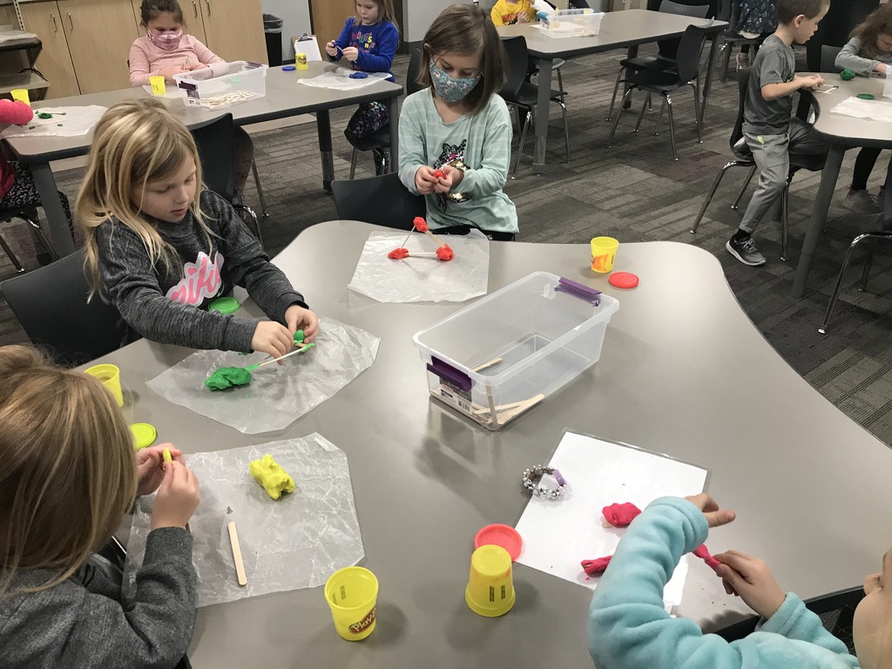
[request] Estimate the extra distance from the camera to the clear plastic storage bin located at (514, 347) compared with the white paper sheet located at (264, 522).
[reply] 0.37 meters.
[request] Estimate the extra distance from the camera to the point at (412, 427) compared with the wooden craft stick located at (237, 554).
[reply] 0.21 meters.
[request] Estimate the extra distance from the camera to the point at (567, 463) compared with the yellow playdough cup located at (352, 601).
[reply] 0.22 meters.
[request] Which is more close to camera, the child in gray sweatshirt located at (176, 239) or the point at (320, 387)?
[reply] The point at (320, 387).
